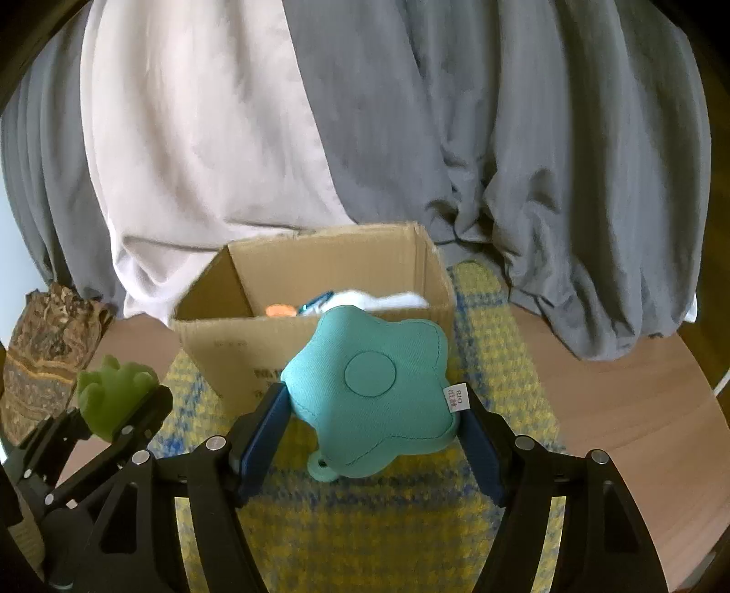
Judge whether the spot at pixel <348, 91> lies more than 20 centimeters away from the camera. Yes or no?
=> Yes
From the camera, how far is the spot at pixel <237, 464> (cm)?
=> 6.4 centimeters
Is the spot at pixel <290, 107> farther from the camera than the spot at pixel <346, 488>, or is it the other way around?
=> The spot at pixel <290, 107>
Between the spot at pixel <542, 465> and the spot at pixel <479, 439>, what's closest to the camera?
=> The spot at pixel <542, 465>
the depth at the spot at pixel <561, 242> (cm)?
=> 37.7 centimeters
